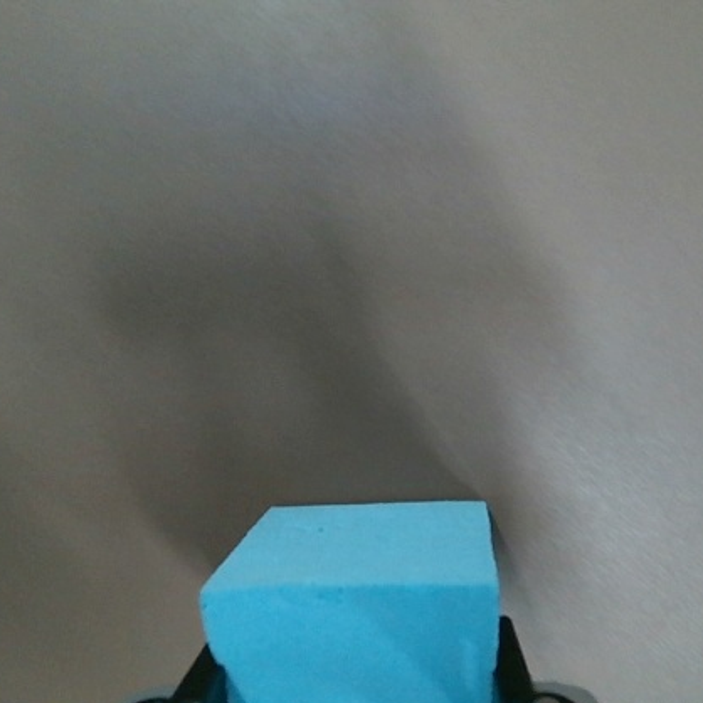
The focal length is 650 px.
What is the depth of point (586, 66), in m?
0.169
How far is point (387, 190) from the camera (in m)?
0.176
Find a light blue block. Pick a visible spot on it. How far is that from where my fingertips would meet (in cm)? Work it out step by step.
Where the fingertips would meet: at (366, 643), depth ≈ 16.4 cm
Light blue block: at (350, 614), depth ≈ 12.8 cm
Ahead = object depth − fingertip depth = 12.8 − 16.4 = -3.6 cm
Right of the fingertips ≈ -0.1 cm
Down from the fingertips ≈ -1.9 cm
Total distance = √(ahead² + right² + down²) = √((-3.6)² + (-0.1)² + (-1.9)²) = 4.1 cm
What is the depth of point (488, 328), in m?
0.178
